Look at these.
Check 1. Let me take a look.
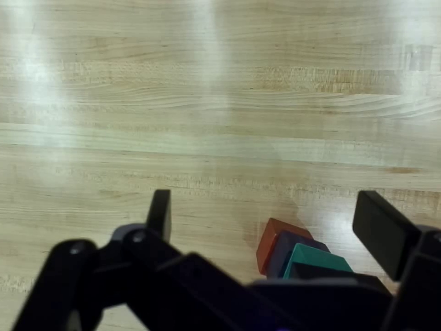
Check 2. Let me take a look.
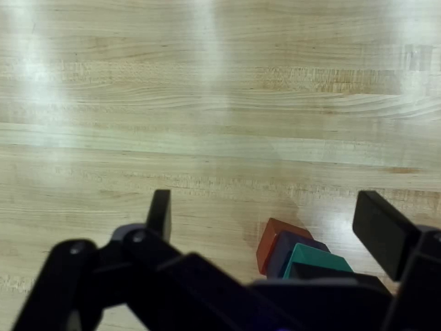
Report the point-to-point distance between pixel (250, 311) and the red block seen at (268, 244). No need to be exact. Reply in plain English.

Approximately 12 inches.

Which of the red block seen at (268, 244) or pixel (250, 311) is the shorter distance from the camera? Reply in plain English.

The nearer one is pixel (250, 311).

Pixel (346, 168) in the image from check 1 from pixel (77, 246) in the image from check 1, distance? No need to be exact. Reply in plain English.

Straight line: 14 inches.

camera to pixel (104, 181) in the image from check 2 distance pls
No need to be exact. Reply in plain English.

It's roughly 16 inches from the lens.

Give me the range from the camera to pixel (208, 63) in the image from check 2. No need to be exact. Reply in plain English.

15 inches or so.

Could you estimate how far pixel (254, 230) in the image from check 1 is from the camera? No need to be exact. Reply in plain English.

Roughly 16 inches from the viewpoint.

